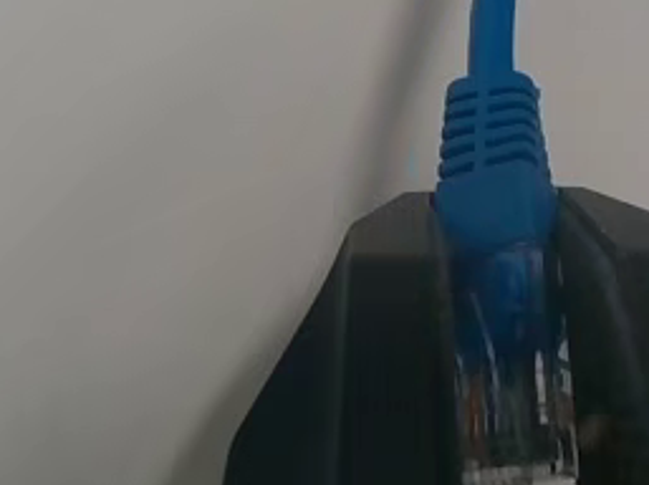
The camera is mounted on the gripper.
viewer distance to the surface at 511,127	9.6 centimetres
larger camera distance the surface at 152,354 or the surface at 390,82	the surface at 390,82
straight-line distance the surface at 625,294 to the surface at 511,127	2.8 centimetres
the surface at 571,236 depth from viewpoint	8.3 centimetres
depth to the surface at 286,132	13.3 centimetres
